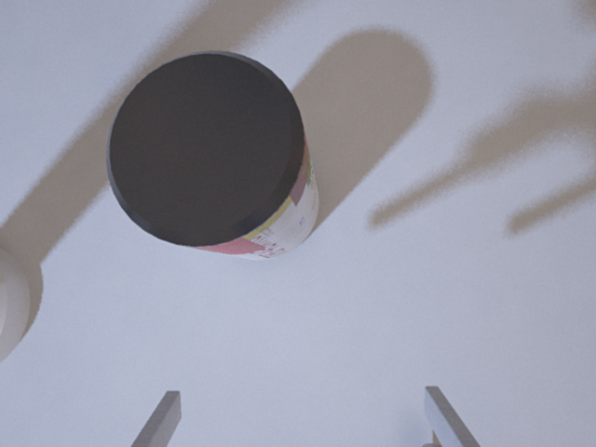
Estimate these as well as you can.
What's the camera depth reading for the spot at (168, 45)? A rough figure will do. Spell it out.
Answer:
Twenty-six centimetres
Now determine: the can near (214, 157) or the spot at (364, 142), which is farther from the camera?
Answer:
The spot at (364, 142)
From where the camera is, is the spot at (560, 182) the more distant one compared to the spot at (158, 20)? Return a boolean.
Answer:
False
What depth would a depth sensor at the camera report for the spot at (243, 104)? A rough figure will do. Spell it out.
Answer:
Twelve centimetres
